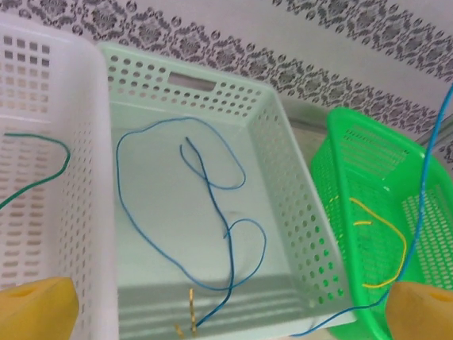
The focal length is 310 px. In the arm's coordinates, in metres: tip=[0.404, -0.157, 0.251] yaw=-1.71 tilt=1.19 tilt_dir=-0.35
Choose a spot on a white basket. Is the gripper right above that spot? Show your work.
White basket: pixel (43, 75)
Spot straight below the gripper: below the image
Gap right in the image ≈ -0.137 m
Gap up in the image ≈ 0.258 m
Image right, in the arm's axes = (cos(yaw), sin(yaw)) = (cos(-1.71), sin(-1.71)) = (-0.139, -0.990)
Image up, in the arm's axes = (-sin(yaw), cos(yaw)) = (0.990, -0.139)
Move = gap right · image right + gap up · image up = -0.137 · (-0.139, -0.990) + 0.258 · (0.990, -0.139) = (0.274, 0.100) m
Goal = tip + move = (0.404, -0.157) + (0.274, 0.100) = (0.678, -0.057) m
Length of the move = √(0.274² + 0.100²) = 0.292 m
Lined up (within 0.02 m)? 0.292 ≥ 0.02, so no
